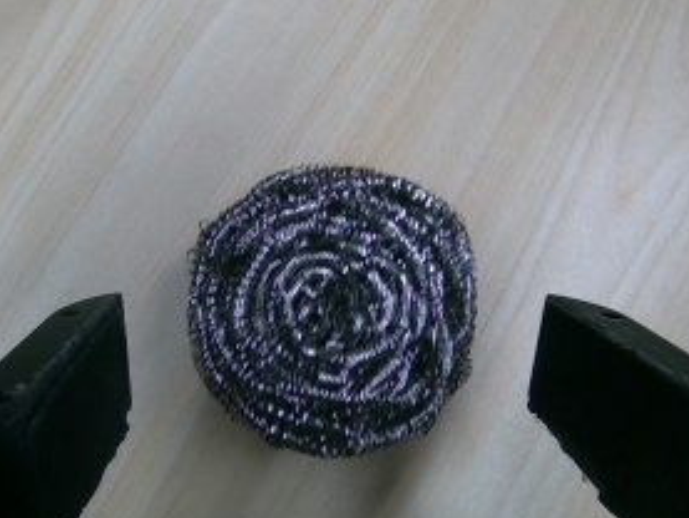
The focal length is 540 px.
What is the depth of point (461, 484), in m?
0.13
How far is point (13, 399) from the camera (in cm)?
6.5
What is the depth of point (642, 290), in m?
0.14
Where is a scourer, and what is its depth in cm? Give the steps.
Position in the image: (332, 305)
Opposite edges: (325, 457), (337, 168)
Span in pixels = √((337 - 325)² + (457 - 168)²) = 289 px
Real span ≈ 5.5 cm
Depth = focal length · real span / span in pixels = 540 · 5.5 / 289 = 10.3 cm
